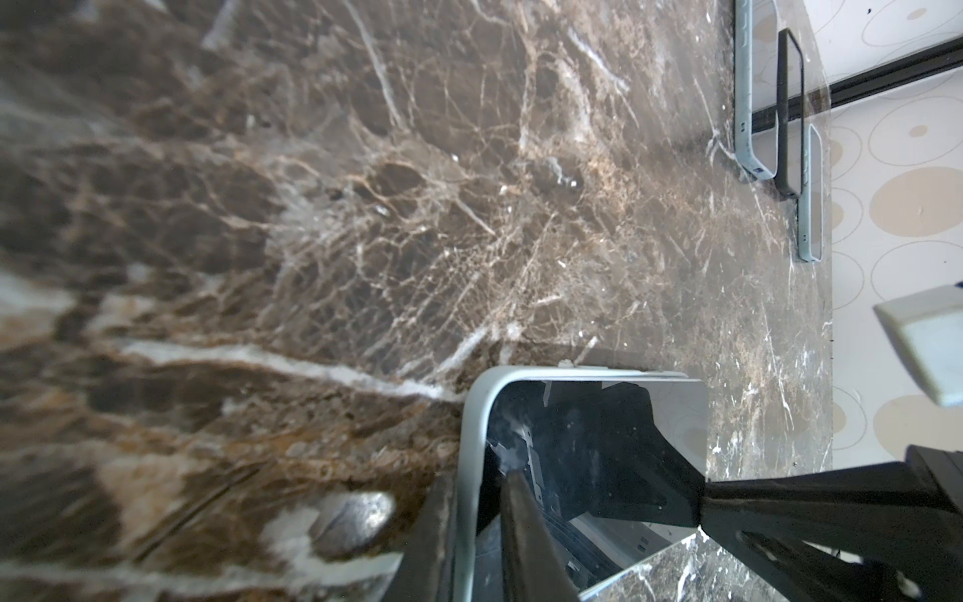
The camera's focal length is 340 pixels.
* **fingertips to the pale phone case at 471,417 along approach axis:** 12 millimeters
